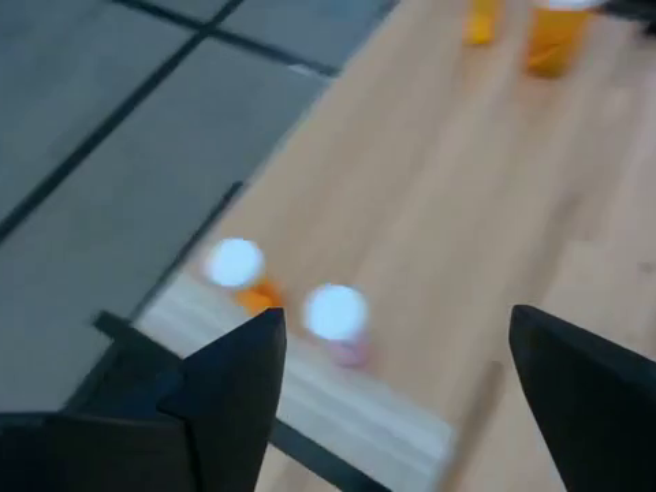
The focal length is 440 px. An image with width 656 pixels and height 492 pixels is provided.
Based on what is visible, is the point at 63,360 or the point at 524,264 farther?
the point at 63,360

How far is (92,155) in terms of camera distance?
59.45 inches

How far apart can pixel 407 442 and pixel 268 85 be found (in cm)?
149.2

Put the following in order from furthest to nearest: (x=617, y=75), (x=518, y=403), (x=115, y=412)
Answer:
(x=617, y=75)
(x=518, y=403)
(x=115, y=412)

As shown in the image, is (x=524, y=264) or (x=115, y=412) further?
(x=524, y=264)

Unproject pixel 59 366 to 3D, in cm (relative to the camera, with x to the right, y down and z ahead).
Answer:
(-69.4, 31.4, 118.4)

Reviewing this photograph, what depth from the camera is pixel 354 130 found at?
329mm

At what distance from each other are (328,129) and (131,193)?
124.2 cm

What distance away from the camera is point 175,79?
5.315ft

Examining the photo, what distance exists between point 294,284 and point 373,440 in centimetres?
10.2

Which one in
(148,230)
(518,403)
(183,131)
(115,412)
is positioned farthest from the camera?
(183,131)

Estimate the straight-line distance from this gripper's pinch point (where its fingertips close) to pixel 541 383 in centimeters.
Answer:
3.5

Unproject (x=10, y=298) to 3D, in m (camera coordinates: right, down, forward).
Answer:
(-0.901, 0.150, 1.308)

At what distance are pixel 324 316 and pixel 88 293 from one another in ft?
4.152

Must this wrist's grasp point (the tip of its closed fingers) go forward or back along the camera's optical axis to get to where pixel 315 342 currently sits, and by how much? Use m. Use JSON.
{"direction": "forward", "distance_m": 0.150}

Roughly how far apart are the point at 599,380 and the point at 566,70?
1.093 feet

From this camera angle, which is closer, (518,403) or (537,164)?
(537,164)

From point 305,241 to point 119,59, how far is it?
178.5cm

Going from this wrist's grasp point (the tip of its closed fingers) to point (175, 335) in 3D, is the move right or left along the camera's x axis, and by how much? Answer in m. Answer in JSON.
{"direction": "left", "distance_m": 0.109}

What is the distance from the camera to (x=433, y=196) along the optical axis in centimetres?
29.2

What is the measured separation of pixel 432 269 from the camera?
0.268m

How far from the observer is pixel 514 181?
11.38 inches

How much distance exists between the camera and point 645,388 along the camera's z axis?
0.061 metres

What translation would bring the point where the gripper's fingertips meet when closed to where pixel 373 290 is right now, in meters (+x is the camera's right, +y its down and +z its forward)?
(0.011, 0.007, 0.159)

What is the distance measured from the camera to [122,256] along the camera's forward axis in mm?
1315

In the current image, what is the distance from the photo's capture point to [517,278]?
0.258 m

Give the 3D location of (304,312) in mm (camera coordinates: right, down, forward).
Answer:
(-14, 40, 268)
